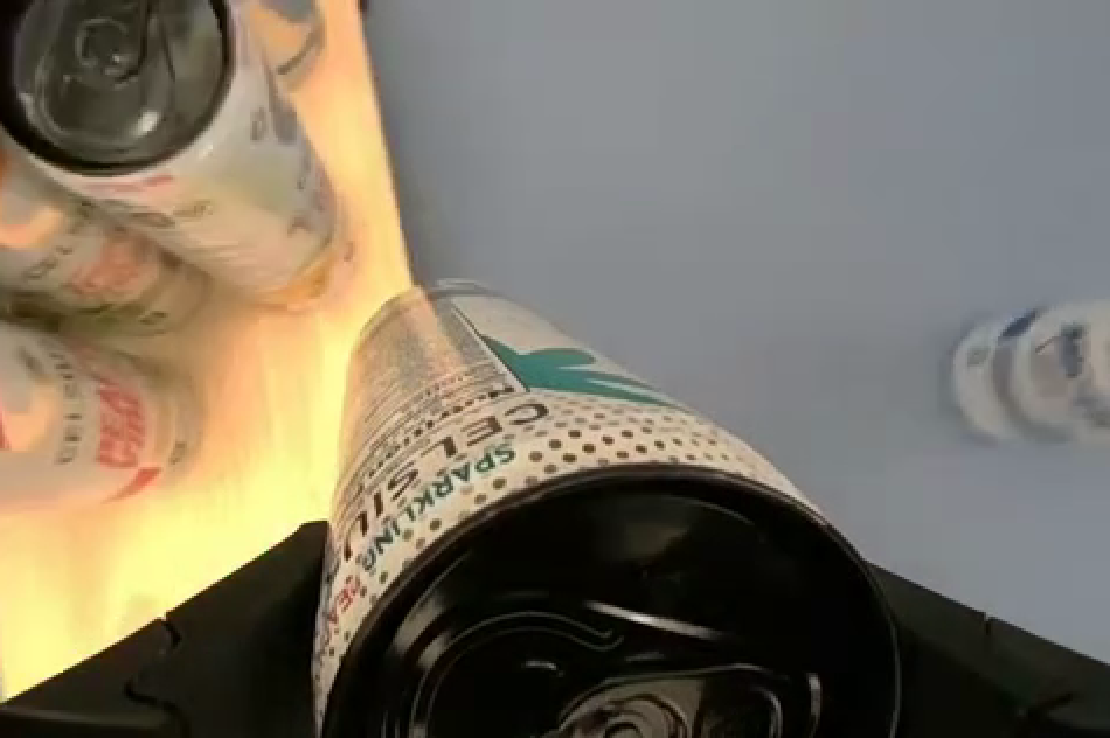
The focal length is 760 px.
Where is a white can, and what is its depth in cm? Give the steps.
Location: (1073, 372)
Edge pixels: (1085, 304), (1085, 440)
Apparent size = 440 - 304 = 136 px
Actual size: about 5.1 cm
Distance = focal length * actual size / apparent size = 760 * 5.1 / 136 = 28.5 cm
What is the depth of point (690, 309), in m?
0.36
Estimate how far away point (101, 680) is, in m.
0.06
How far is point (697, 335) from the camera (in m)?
0.36
